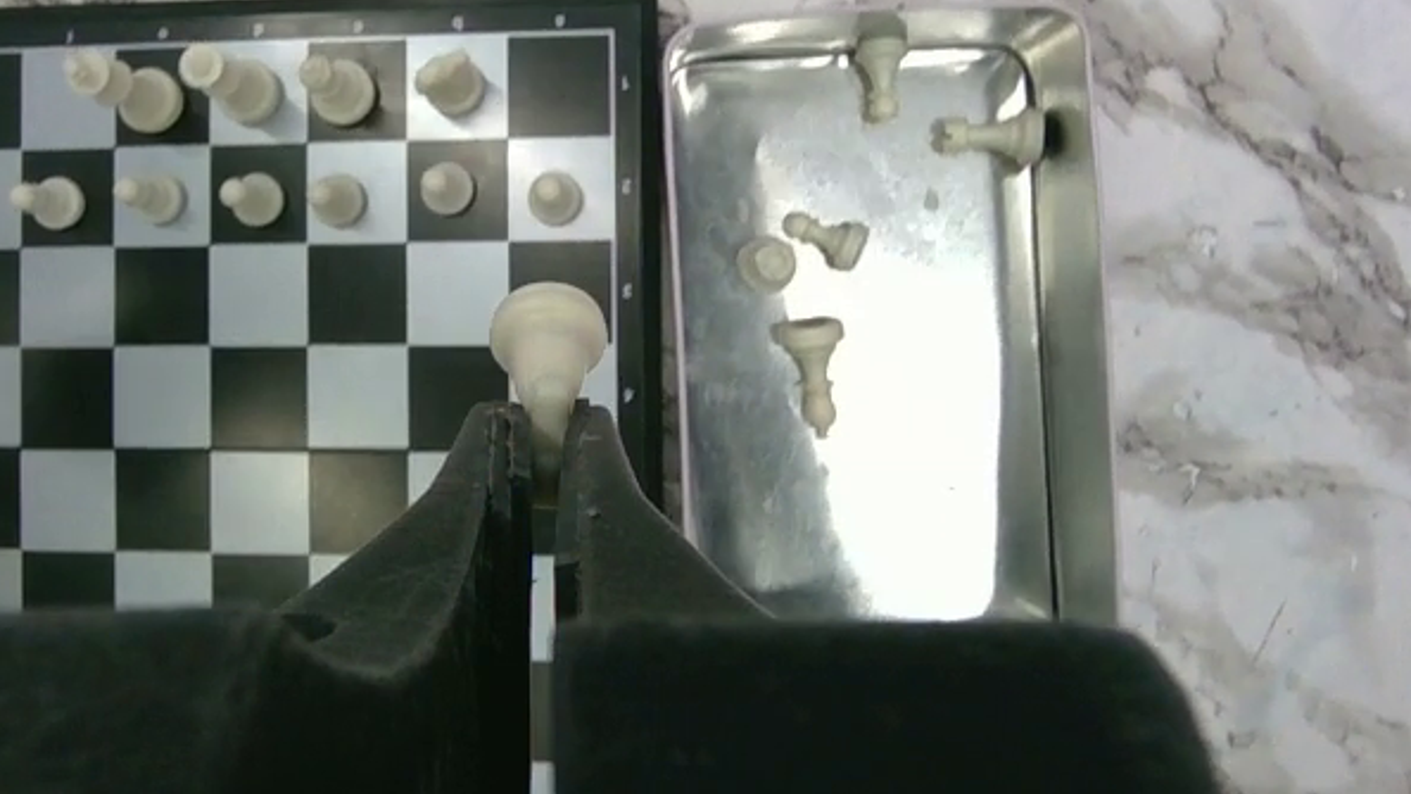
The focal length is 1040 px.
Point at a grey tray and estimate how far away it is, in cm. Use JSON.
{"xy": [922, 517], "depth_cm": 32.1}
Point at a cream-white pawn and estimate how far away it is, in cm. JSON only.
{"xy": [48, 200], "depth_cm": 32.3}
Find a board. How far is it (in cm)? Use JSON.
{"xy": [141, 410], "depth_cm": 32.5}
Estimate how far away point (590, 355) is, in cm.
15.0
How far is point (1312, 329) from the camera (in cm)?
31.6
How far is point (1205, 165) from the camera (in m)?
0.320
